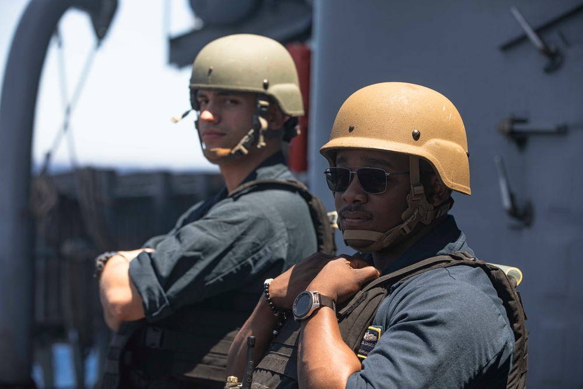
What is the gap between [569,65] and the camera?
7176mm

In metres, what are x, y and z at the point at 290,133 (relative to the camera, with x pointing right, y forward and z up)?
(0.00, 6.53, 0.28)

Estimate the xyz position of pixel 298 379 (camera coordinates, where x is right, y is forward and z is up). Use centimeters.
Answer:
(2, 336, -44)

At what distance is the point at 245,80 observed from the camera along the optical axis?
6.06 meters

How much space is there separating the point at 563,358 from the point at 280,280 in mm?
3476

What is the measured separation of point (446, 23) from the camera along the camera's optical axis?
8.36 metres

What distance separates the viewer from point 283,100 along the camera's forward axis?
6.26 metres

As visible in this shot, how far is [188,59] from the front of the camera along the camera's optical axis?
17.8 m

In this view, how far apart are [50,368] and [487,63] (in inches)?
454

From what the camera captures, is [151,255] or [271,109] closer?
[151,255]

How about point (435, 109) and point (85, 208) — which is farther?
point (85, 208)

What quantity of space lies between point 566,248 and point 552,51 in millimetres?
1025

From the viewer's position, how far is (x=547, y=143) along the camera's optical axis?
7.39 m

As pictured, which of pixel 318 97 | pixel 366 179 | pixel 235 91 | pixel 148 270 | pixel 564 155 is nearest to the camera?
pixel 366 179

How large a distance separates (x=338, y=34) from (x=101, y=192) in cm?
1051

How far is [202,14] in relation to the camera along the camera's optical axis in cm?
1625

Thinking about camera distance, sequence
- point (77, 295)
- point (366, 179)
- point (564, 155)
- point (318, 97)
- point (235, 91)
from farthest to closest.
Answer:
point (77, 295) → point (318, 97) → point (564, 155) → point (235, 91) → point (366, 179)

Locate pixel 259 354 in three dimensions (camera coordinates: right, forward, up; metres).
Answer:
(-0.09, 4.09, -0.46)

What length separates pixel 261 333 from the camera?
412 centimetres

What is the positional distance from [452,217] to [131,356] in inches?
82.7

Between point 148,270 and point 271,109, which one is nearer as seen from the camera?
point 148,270

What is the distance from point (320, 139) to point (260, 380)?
19.5 ft

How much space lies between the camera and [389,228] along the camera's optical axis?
384 cm
